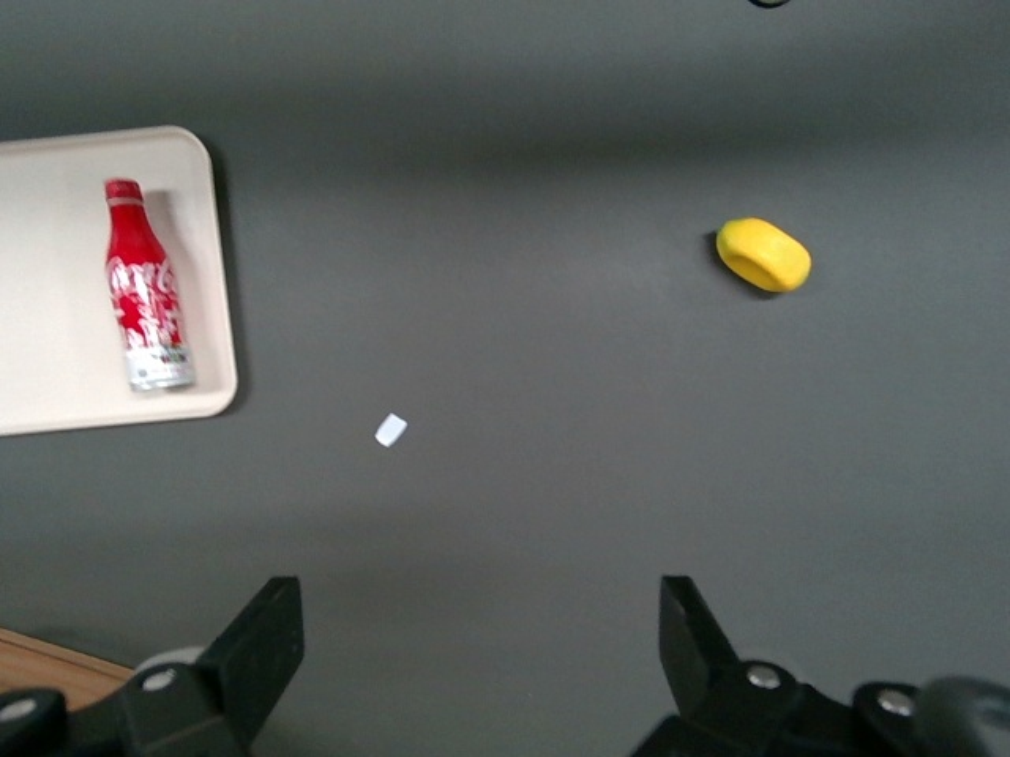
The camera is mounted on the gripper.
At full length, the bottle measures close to 19 centimetres.
